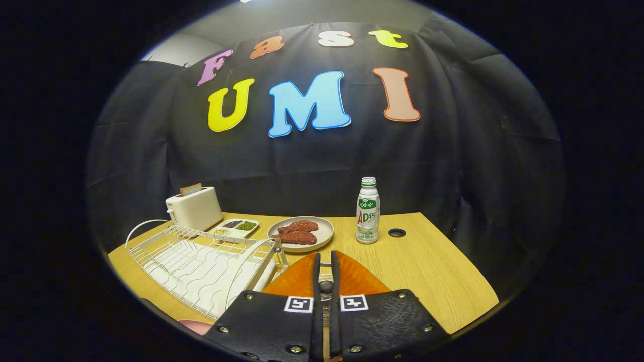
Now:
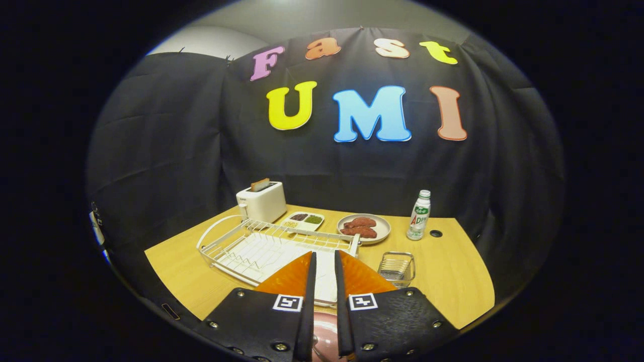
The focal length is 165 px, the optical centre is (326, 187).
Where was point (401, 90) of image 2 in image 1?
[339, 74]
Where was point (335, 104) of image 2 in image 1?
[271, 98]
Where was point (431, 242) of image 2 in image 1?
[391, 244]
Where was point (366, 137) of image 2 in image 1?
[301, 127]
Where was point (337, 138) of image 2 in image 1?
[271, 133]
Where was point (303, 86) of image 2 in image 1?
[241, 85]
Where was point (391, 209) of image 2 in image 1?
[335, 209]
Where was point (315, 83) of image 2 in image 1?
[252, 80]
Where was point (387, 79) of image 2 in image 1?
[326, 66]
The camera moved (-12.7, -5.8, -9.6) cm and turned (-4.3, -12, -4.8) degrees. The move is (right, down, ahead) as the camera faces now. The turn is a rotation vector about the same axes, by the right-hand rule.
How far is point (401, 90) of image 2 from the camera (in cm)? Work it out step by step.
Same point in image 1: (339, 74)
Lens distortion: too large to triangulate
Depth by eye: about 54.9 cm
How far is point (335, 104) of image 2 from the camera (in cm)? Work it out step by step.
Same point in image 1: (271, 98)
Lens distortion: too large to triangulate
Depth by eye: about 68.8 cm
